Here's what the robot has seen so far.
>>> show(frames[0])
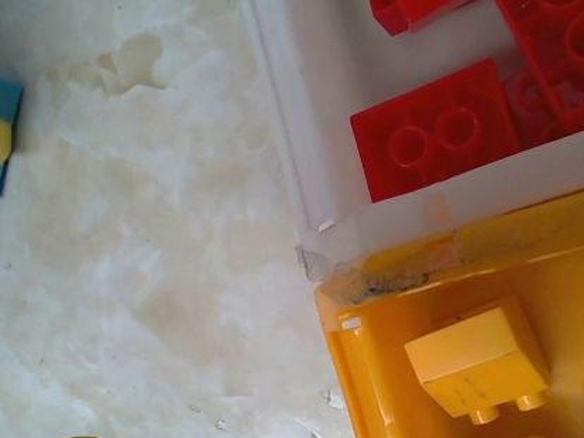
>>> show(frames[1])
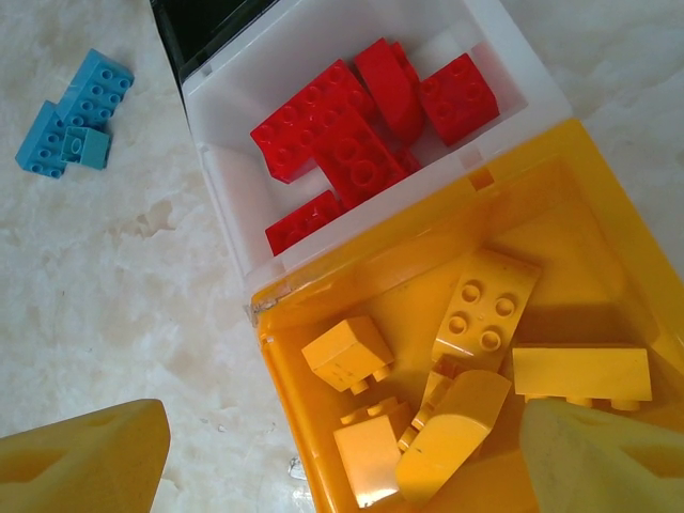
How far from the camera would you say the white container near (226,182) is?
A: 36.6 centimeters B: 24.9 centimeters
B
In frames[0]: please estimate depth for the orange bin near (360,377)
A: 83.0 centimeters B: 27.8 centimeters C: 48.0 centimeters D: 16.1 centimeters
D
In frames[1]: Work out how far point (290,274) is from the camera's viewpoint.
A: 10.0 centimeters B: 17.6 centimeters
B
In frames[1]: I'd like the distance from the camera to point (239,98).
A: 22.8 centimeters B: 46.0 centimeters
A
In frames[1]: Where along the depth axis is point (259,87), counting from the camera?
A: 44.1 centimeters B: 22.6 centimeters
B
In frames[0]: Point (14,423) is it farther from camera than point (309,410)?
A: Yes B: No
A
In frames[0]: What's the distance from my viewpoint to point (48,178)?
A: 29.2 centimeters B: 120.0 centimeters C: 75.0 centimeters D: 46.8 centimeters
A
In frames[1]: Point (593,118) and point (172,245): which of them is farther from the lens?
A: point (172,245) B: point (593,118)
A
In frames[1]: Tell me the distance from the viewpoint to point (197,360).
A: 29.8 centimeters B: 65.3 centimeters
A
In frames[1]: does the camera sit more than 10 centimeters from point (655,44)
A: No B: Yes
B
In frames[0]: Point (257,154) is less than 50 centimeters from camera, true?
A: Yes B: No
A
